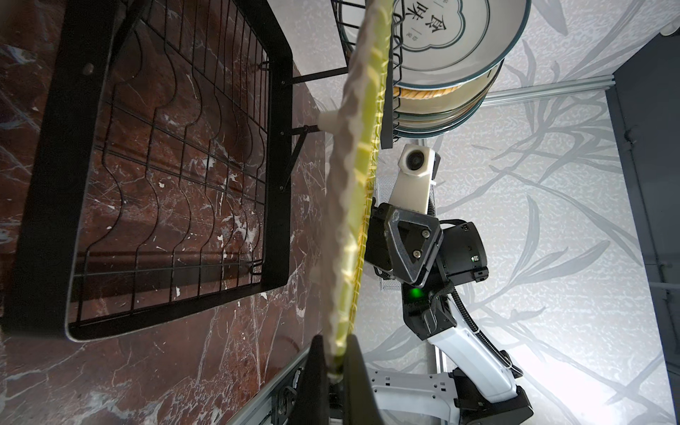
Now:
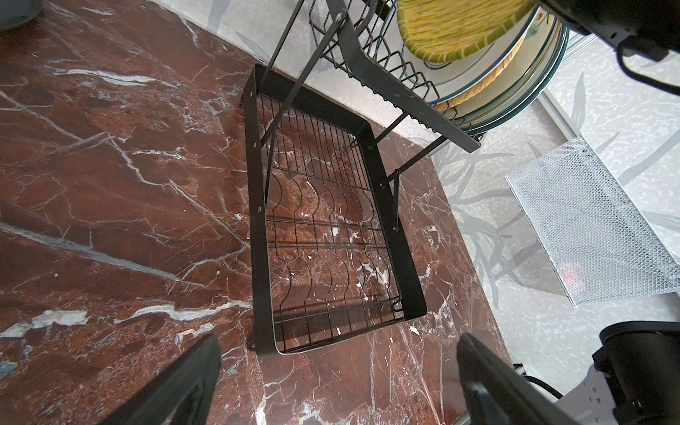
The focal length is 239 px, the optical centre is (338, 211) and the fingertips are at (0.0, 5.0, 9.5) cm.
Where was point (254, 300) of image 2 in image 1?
[24, 229]
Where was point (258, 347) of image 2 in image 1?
[11, 318]
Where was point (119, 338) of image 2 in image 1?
out of view
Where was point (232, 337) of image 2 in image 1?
out of view
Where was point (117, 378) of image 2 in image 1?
out of view
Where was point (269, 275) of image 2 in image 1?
[84, 191]
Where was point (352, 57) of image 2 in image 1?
out of view
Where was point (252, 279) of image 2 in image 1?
[28, 188]
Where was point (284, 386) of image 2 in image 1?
[57, 374]
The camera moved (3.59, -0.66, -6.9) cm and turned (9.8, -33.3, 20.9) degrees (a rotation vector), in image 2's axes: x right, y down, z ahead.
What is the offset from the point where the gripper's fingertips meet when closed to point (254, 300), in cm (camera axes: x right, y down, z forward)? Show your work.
Match in image 1: (24, 229)
Lens distortion: small, but non-square pixels can throw off triangulation
Depth ~ 27.6 cm
Right of the camera ~ -9.7 cm
Down from the camera ~ 9.7 cm
From the fingertips = (right, down, depth) - fingertips = (-9.7, 9.7, 27.6) - (0.0, 5.0, 9.5) = (-9.7, 4.7, 18.1) cm
Between the fingers? no
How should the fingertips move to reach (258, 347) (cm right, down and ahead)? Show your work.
Match in image 1: (11, 318)
Lens distortion: small, but non-square pixels can throw off triangulation
Depth ~ 26.0 cm
Right of the camera ~ -8.7 cm
Down from the camera ~ 13.9 cm
From the fingertips = (right, down, depth) - fingertips = (-8.7, 13.9, 26.0) - (0.0, 5.0, 9.5) = (-8.7, 8.9, 16.5) cm
Between the fingers? no
